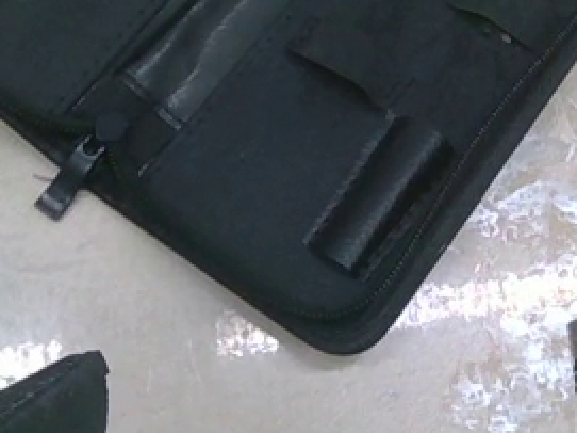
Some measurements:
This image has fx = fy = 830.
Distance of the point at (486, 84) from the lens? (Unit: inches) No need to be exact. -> Maybe 11 inches.
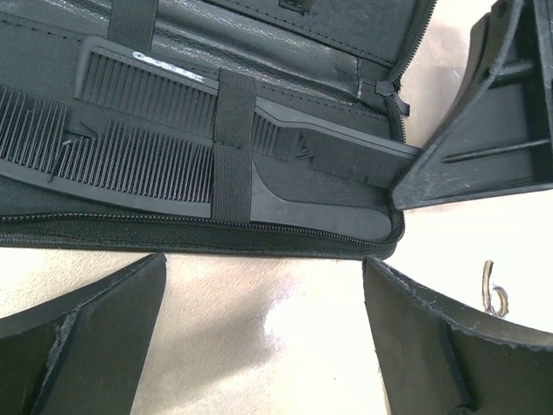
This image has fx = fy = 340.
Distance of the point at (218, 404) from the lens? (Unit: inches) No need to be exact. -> Maybe 6 inches.
